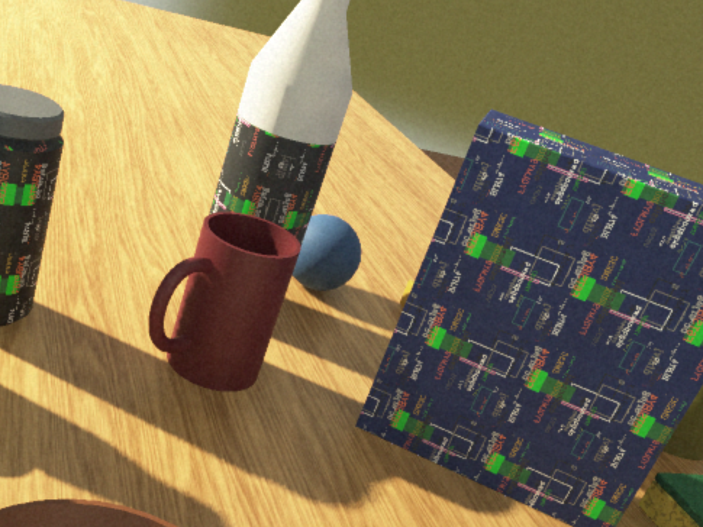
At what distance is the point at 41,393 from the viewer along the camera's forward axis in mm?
494

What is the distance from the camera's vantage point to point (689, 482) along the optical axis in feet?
1.98

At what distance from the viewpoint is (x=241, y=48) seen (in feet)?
5.45

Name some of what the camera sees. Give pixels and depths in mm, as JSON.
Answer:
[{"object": "mug", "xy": [226, 300], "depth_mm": 535}, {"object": "jar", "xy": [0, 199], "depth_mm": 494}, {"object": "ball", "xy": [328, 254], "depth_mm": 720}]

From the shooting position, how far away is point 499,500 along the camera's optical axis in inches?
22.06

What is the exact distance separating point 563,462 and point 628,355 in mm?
82

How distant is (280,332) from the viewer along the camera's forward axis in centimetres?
66.6

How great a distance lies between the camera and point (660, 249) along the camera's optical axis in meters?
0.50

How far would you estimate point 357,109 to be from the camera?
1.49 meters

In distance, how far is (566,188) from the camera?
1.643 ft

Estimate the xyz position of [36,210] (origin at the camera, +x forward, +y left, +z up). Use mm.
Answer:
(514, 195, 33)

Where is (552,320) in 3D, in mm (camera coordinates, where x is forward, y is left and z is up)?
(525, -117, -34)
